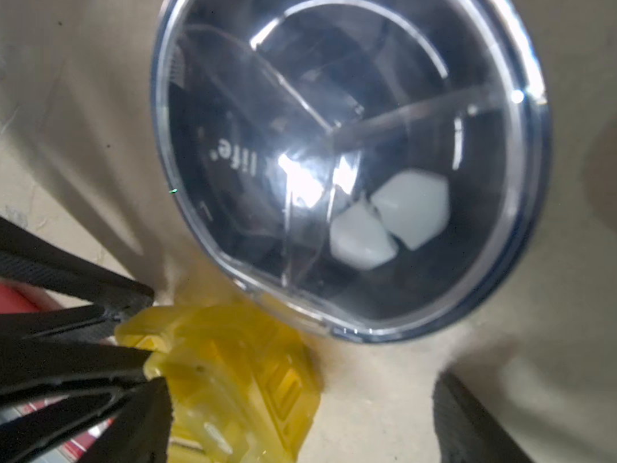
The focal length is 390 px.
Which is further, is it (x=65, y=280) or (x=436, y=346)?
(x=65, y=280)

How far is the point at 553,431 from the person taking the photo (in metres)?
0.08

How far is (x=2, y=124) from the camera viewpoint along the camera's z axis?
0.417 feet

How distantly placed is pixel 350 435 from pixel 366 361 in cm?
2.8

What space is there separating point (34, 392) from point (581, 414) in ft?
0.40

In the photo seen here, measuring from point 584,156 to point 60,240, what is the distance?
16.0 centimetres

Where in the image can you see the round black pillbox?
(350,117)

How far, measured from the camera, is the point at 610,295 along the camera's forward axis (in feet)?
0.21

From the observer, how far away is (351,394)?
0.353 ft

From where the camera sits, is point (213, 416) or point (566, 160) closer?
point (566, 160)

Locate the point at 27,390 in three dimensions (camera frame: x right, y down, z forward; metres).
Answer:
(-0.070, 0.036, 0.100)

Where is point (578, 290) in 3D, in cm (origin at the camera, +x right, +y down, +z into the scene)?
(4.5, 0.9, 6.7)

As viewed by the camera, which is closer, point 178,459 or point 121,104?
point 121,104

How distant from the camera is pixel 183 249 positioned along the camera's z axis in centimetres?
11.5

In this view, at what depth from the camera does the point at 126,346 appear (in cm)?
12.1

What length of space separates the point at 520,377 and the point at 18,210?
0.17 m

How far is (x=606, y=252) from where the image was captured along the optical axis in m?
0.06

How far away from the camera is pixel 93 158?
11.2cm
